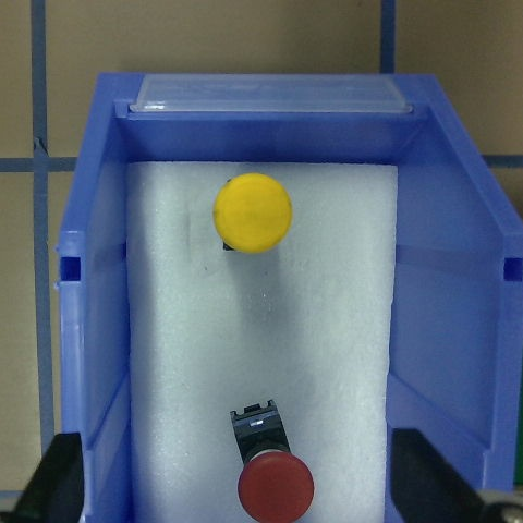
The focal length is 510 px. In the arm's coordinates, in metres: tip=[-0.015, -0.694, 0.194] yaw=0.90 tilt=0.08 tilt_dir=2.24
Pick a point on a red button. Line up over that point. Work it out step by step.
Red button: at (276, 484)
Going straight down, the gripper lands at: (210, 345)
Offset right in the image: about 0.028 m
Offset up in the image: about -0.057 m
Image right, in the arm's axes = (cos(yaw), sin(yaw)) = (cos(0.90), sin(0.90)) = (0.622, 0.783)
Image up, in the arm's axes = (-sin(yaw), cos(yaw)) = (-0.783, 0.622)
Move = offset right * image right + offset up * image up = 0.028 * (0.622, 0.783) + (-0.057) * (-0.783, 0.622) = (0.062, -0.014) m
Goal = tip + move = (-0.015, -0.694) + (0.062, -0.014) = (0.047, -0.708) m
Distance to move = sqrt(0.062^2 + (-0.014)^2) = 0.064 m
Already lined up (within 0.02 m)? 0.064 >= 0.02, so no
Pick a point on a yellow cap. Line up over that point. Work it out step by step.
Yellow cap: at (252, 213)
Going straight down, the gripper lands at: (210, 345)
Offset right in the image: about 0.018 m
Offset up in the image: about 0.078 m
Image right, in the arm's axes = (cos(yaw), sin(yaw)) = (cos(0.90), sin(0.90)) = (0.622, 0.783)
Image up, in the arm's axes = (-sin(yaw), cos(yaw)) = (-0.783, 0.622)
Move = offset right * image right + offset up * image up = 0.018 * (0.622, 0.783) + 0.078 * (-0.783, 0.622) = (-0.050, 0.063) m
Goal = tip + move = (-0.015, -0.694) + (-0.050, 0.063) = (-0.065, -0.631) m
Distance to move = sqrt((-0.050)^2 + 0.063^2) = 0.080 m
Already lined up (within 0.02 m)? 0.080 >= 0.02, so no
